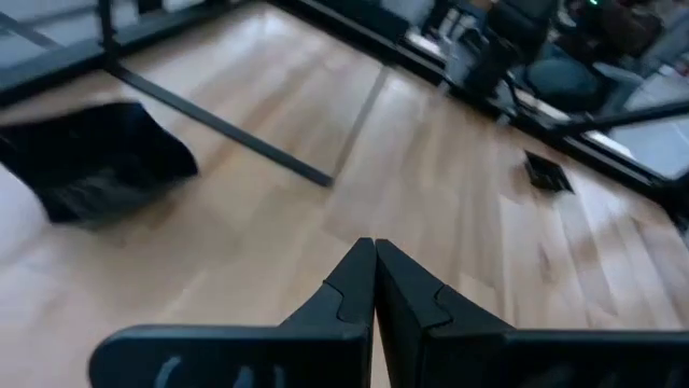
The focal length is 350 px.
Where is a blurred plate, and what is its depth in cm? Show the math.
Location: (97, 162)
Edge pixels: (87, 108), (110, 218)
Size in the image = √((110 - 87)² + (218 - 108)²) = 112 px
True size ≈ 7.7 cm
Distance from the camera = focal length × true size / size in the image = 350 × 7.7 / 112 = 24.1 cm
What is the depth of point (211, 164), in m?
0.284
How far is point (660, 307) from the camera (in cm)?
38.1
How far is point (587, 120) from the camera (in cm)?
53.3
